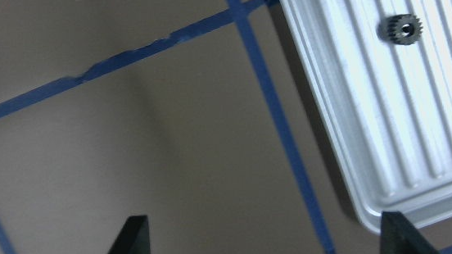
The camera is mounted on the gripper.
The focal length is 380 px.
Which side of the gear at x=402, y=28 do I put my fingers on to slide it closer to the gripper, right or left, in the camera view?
Right
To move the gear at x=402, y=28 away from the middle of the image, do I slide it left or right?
Right
